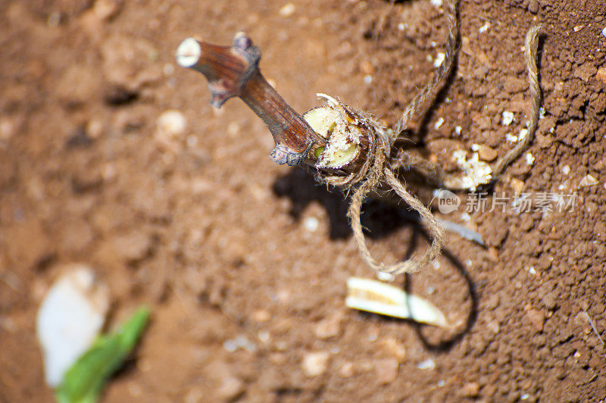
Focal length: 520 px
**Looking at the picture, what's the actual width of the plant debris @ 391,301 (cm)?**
approx. 1.0 centimetres

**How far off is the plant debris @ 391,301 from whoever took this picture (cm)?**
approx. 17.6 centimetres

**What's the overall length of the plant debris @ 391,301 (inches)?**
approx. 1.4 inches

